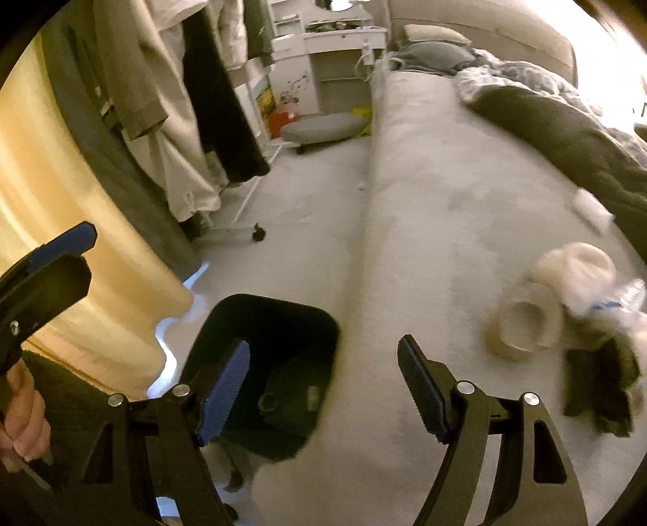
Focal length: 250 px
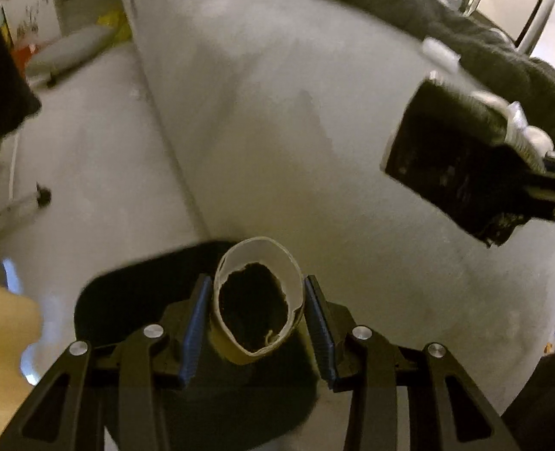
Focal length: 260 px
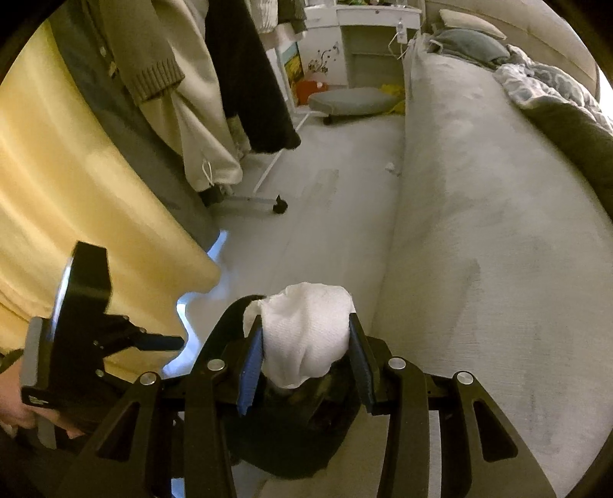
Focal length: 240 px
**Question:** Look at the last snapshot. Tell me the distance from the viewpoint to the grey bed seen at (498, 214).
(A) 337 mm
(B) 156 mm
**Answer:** (B)

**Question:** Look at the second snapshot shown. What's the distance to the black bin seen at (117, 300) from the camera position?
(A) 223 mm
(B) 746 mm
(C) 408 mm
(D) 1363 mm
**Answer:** (A)

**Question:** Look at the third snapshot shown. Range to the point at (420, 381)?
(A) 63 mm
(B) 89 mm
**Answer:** (A)

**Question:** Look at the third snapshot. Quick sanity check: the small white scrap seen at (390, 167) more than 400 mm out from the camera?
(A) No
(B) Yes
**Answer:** (B)

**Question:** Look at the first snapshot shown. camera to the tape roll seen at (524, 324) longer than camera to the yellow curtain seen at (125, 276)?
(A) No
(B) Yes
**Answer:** (A)

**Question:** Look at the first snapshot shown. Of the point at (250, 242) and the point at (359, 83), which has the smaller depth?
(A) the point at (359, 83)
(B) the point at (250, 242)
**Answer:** (B)

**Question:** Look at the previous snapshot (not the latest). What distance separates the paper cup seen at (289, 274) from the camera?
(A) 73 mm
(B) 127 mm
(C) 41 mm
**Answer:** (B)

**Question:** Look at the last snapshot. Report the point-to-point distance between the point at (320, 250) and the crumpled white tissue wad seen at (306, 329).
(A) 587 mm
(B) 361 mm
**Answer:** (A)

